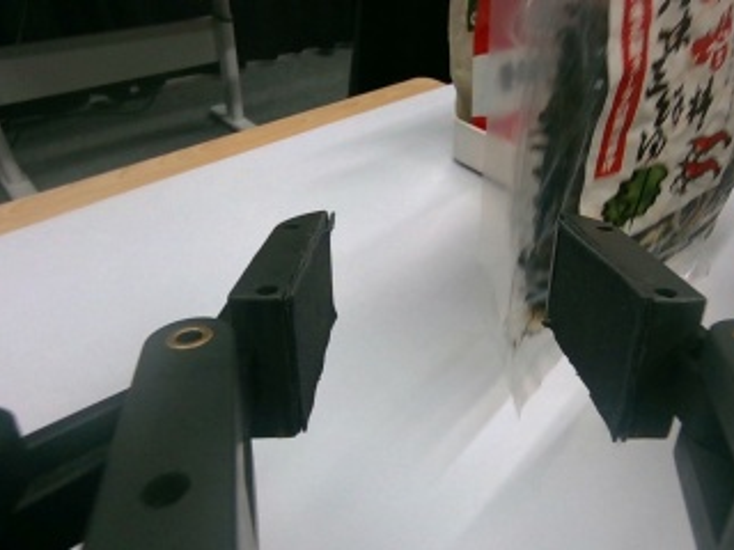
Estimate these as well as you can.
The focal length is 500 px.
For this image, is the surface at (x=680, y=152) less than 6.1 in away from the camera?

No

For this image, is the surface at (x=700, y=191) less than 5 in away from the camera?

No

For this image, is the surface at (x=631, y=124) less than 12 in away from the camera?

Yes

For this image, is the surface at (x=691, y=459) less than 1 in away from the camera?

No

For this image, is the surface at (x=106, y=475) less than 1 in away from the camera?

No

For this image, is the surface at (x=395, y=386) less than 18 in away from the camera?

Yes

